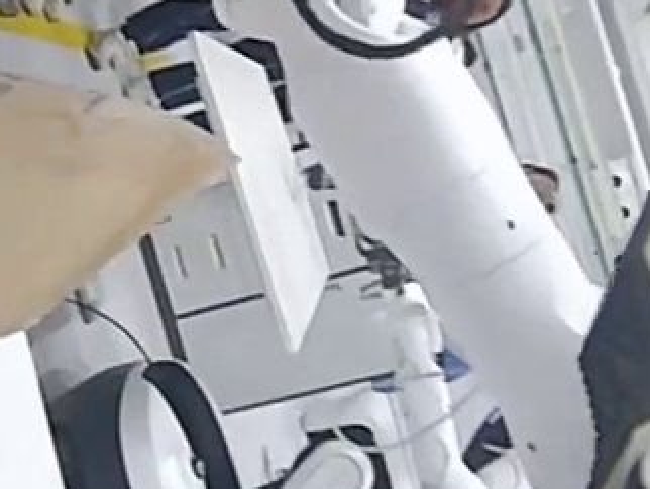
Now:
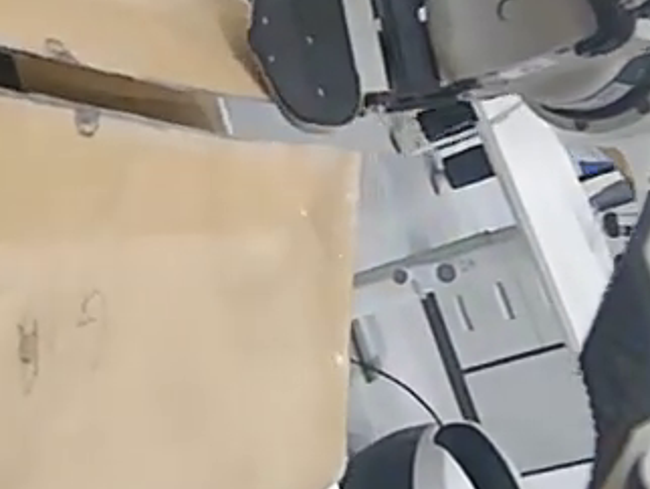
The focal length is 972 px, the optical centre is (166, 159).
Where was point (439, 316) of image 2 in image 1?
[156, 261]
